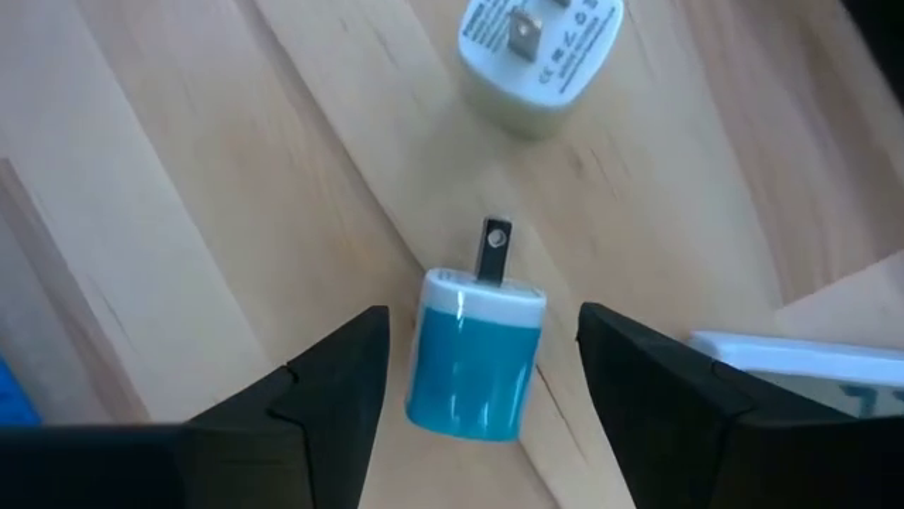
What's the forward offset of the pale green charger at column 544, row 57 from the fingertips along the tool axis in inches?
0.2 inches
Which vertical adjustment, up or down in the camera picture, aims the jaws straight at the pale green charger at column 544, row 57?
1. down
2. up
2
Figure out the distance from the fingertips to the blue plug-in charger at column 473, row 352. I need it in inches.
0.3 inches
